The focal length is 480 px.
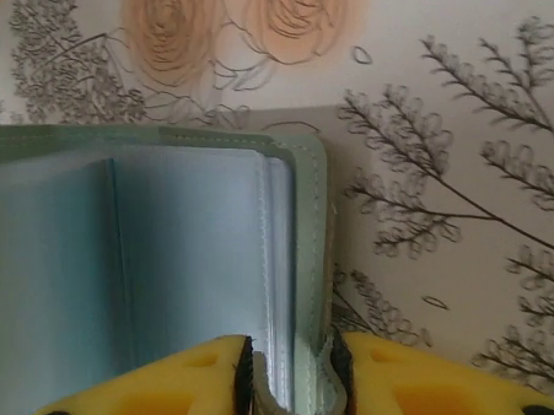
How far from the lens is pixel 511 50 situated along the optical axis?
77mm

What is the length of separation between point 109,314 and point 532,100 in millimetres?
112

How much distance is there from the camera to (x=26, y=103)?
0.590 ft

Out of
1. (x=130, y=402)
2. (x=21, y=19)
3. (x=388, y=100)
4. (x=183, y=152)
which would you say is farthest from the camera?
(x=21, y=19)

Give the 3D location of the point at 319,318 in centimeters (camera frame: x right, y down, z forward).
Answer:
(0.9, 2.4, 10.4)

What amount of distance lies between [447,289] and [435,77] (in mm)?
40

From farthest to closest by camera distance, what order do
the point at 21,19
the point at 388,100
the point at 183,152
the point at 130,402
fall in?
the point at 21,19, the point at 183,152, the point at 388,100, the point at 130,402

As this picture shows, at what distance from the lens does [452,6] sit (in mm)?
81

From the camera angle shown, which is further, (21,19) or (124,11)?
(21,19)

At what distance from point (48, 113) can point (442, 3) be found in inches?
5.63

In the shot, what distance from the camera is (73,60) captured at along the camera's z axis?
15.6 cm

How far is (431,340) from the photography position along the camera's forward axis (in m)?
0.097

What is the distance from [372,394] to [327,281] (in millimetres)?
39

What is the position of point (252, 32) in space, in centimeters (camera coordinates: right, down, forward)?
(-0.6, -4.1, 10.9)

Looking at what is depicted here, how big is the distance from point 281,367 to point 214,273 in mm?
28

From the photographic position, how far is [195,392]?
0.231ft

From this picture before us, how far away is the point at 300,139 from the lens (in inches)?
4.06

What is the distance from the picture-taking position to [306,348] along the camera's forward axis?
0.102 m

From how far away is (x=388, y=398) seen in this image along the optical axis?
0.221 ft

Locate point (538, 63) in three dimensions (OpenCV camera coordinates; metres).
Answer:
(0.043, -0.023, 0.075)

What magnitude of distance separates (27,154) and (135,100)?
35 mm

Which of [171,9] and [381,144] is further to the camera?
[171,9]

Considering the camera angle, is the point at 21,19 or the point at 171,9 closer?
the point at 171,9
